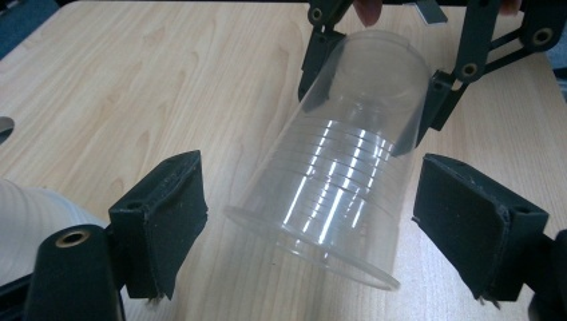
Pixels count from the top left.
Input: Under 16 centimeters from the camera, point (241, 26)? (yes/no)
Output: no
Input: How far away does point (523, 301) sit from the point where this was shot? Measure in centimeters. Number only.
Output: 16.2
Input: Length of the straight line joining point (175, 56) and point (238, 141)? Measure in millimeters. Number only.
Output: 152
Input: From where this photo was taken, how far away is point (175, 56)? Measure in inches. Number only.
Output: 12.8
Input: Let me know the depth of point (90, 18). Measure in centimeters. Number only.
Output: 39.7
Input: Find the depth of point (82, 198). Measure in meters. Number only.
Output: 0.232
